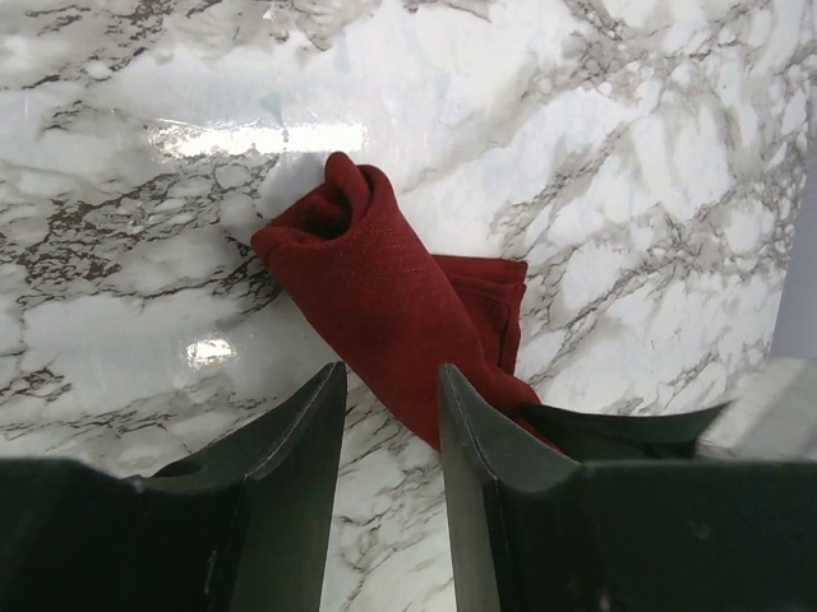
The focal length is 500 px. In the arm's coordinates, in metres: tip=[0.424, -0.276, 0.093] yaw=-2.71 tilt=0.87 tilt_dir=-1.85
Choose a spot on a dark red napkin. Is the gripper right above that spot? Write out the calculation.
Dark red napkin: at (401, 311)
Spot straight below the gripper: (287, 322)
Error right in the picture ≈ 0.039 m
Error up in the picture ≈ 0.004 m
Picture right, in the arm's axes = (cos(yaw), sin(yaw)) = (cos(-2.71), sin(-2.71)) = (-0.908, -0.418)
Picture up, in the arm's axes = (-sin(yaw), cos(yaw)) = (0.418, -0.908)
Move = error right × picture right + error up × picture up = 0.039 × (-0.908, -0.418) + 0.004 × (0.418, -0.908) = (-0.034, -0.020) m
Target = tip + move = (0.424, -0.276) + (-0.034, -0.020) = (0.390, -0.296) m
Length of the move = √((-0.034)² + (-0.020)²) = 0.039 m
Lined up (within 0.02 m)? 0.039 ≥ 0.02, so no
